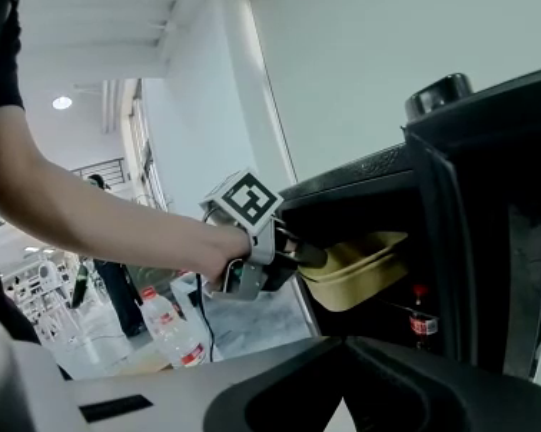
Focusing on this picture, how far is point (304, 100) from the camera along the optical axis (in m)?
1.116

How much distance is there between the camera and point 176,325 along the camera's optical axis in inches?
51.50

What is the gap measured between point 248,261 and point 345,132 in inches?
36.19

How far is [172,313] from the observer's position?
1.383 metres

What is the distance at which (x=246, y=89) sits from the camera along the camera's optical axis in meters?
1.231

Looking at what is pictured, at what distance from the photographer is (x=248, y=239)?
0.258 meters

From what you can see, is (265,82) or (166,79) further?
(166,79)

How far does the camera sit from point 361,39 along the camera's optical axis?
76.4 centimetres

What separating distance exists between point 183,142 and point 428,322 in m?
2.228

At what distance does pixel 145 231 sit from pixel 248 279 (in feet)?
0.419

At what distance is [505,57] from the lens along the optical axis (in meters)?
0.350

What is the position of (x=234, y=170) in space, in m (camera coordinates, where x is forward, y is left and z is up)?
(1.416, 0.234, 0.283)

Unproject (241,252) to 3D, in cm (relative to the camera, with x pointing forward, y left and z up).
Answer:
(25.9, 3.5, -4.2)

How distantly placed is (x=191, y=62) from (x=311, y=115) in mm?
1224

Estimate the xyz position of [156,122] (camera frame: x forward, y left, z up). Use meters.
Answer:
(2.673, 1.467, 1.152)

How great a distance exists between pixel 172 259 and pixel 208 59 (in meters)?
1.644

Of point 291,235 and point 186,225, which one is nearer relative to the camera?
point 186,225

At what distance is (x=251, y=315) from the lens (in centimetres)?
103.6

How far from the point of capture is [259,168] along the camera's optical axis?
1.217 m

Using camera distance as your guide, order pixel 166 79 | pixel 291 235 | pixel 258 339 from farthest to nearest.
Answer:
pixel 166 79 → pixel 258 339 → pixel 291 235

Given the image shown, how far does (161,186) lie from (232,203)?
3328mm

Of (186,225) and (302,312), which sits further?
(302,312)

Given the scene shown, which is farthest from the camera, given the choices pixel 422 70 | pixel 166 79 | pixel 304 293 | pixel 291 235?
pixel 166 79
